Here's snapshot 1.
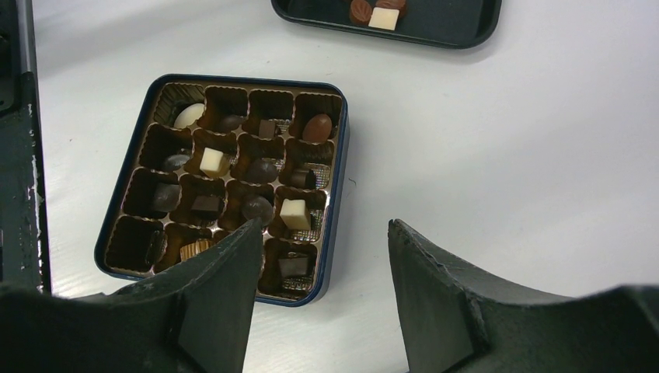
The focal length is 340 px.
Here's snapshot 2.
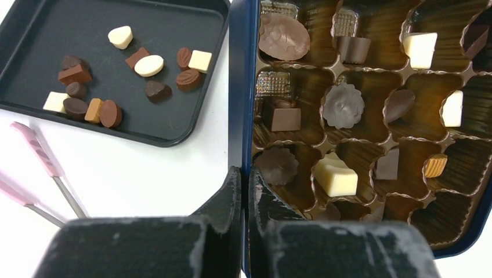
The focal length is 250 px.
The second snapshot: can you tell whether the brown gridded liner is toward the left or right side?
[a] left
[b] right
b
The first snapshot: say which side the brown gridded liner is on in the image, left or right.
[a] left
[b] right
a
